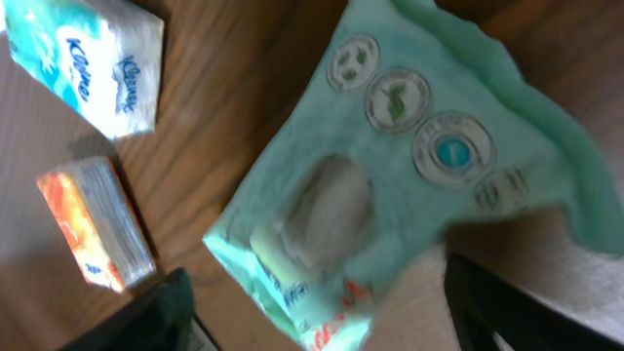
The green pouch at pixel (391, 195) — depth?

Roughly 2.7 inches from the viewpoint.

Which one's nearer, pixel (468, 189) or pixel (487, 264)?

Pixel (468, 189), by the look of it.

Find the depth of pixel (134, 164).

Estimated at 7.0 inches.

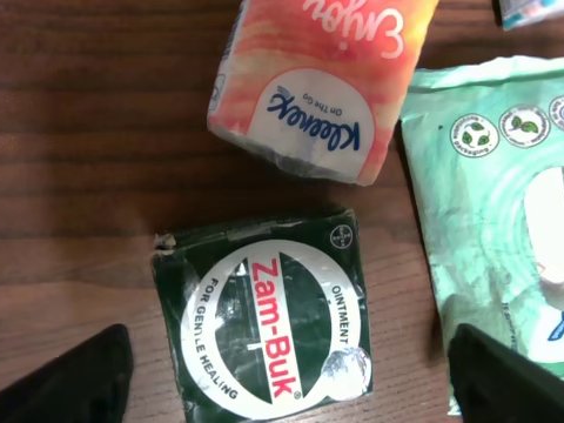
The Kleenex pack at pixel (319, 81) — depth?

Roughly 4.1 inches from the viewpoint.

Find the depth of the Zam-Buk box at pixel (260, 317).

Estimated at 4.5 inches.

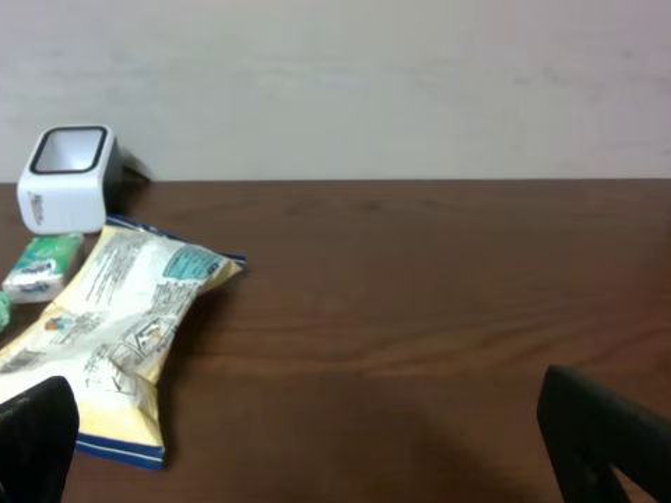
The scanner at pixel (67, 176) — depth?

Roughly 17.4 inches from the viewpoint.

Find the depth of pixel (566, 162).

Estimated at 24.7 inches.

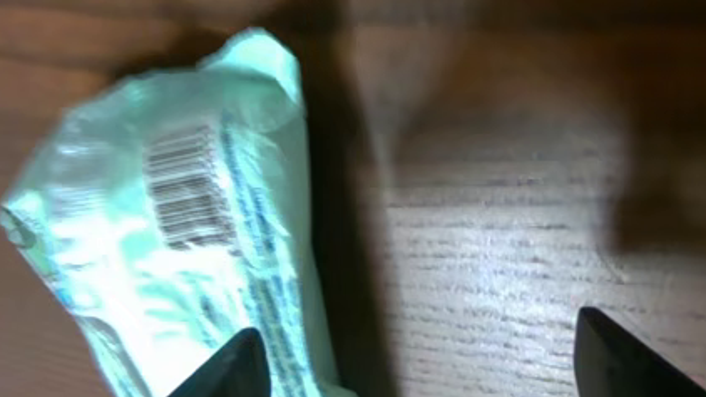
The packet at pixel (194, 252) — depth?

Roughly 4.0 inches from the viewpoint.

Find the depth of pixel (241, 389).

Estimated at 3.3 inches.

